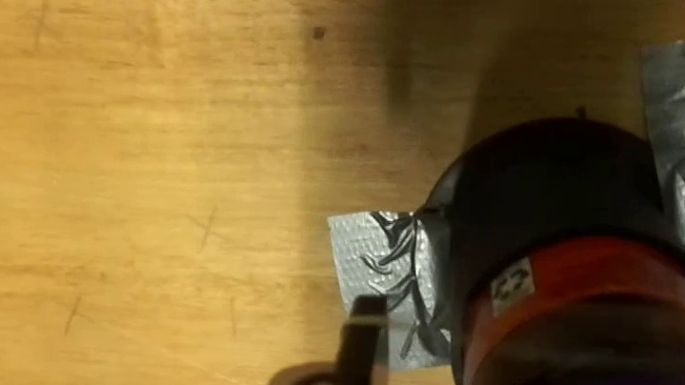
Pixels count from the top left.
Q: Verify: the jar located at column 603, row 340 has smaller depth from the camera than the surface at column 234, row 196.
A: Yes.
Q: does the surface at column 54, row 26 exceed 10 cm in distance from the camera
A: Yes.
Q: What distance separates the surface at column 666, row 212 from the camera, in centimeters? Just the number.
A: 23.8
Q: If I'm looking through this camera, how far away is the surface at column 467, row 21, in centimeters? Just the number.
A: 22.9
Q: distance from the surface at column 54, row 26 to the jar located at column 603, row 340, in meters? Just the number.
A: 0.202
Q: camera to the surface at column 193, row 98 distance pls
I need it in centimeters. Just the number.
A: 25.1
